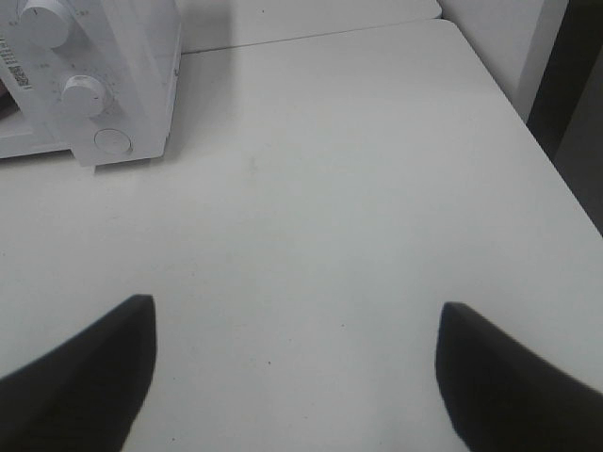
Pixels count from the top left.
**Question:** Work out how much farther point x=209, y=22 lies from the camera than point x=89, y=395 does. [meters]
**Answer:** 0.669 meters, approximately.

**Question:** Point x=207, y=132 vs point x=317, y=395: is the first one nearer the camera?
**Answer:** no

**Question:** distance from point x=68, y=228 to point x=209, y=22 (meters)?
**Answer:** Looks like 0.420 meters.

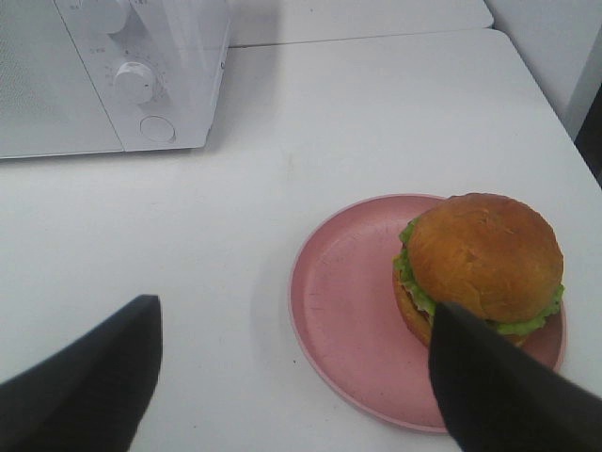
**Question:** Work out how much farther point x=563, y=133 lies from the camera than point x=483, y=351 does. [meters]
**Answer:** 0.425 meters, approximately.

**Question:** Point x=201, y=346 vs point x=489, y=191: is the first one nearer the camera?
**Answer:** yes

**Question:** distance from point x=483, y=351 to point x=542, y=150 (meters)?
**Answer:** Looks like 0.475 meters.

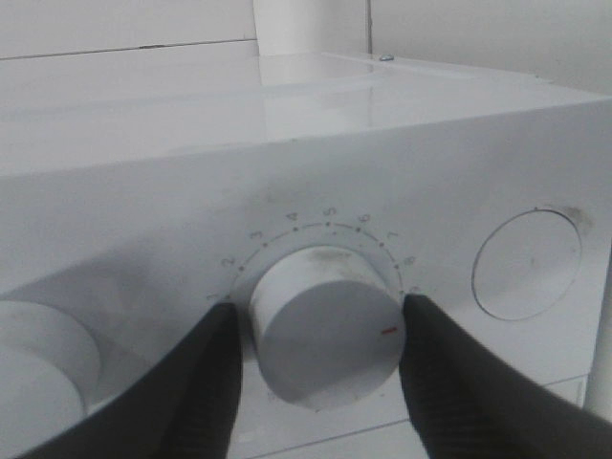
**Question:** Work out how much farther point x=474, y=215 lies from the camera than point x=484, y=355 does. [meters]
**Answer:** 0.036 meters, approximately.

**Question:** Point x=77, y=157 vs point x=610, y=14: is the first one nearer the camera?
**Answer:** yes

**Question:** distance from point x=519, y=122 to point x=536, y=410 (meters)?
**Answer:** Looks like 0.075 meters.

